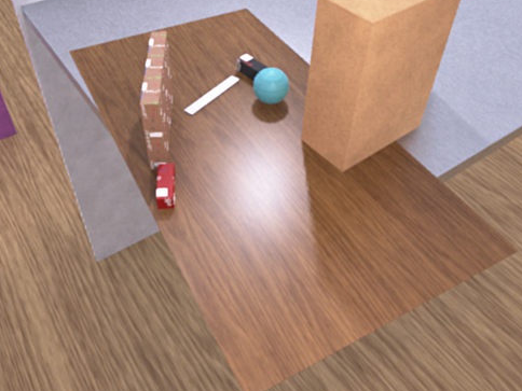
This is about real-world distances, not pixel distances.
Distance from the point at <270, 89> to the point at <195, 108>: 12.1 cm
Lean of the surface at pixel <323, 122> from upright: 0 degrees
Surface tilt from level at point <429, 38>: 90 degrees
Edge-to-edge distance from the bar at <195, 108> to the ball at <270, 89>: 4.9 cm
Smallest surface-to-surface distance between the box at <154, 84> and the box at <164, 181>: 0.9 cm
